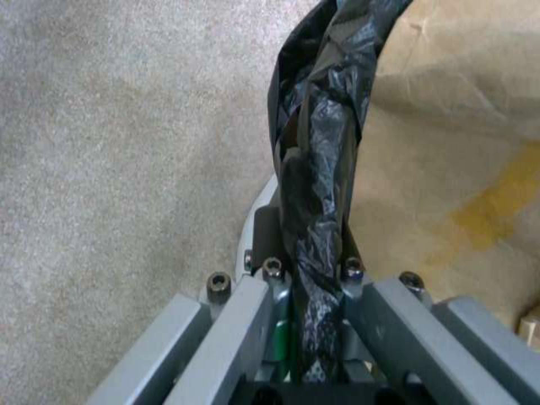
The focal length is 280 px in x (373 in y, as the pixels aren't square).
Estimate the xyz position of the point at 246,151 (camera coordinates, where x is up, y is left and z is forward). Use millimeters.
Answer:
(46, 28, 335)

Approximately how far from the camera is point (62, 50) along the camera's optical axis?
24.8cm

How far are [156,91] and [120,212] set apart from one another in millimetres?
101

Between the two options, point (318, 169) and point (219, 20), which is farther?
point (219, 20)

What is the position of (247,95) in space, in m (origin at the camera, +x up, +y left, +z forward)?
(0.096, 0.027, 0.334)

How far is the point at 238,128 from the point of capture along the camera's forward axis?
1.079 ft

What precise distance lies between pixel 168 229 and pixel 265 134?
0.472 feet

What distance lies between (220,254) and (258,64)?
0.18 m

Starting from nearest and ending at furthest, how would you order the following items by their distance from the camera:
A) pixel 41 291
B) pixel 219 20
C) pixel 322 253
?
pixel 322 253 → pixel 41 291 → pixel 219 20

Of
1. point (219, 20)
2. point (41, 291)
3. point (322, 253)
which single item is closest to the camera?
point (322, 253)

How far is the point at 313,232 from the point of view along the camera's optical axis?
93mm

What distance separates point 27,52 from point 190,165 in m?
0.15

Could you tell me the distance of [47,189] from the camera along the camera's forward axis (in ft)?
0.80

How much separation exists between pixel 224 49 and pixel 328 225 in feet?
0.91

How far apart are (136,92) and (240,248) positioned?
0.560 ft

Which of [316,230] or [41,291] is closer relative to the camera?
[316,230]

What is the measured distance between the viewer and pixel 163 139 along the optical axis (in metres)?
0.29

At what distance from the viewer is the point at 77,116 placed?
25.3cm

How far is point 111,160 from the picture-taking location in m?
0.27

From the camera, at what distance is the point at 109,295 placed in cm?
27.3

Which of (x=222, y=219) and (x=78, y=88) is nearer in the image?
(x=78, y=88)

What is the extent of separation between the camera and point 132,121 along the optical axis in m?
0.28

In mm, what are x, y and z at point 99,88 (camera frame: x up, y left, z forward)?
(81, 163, 262)
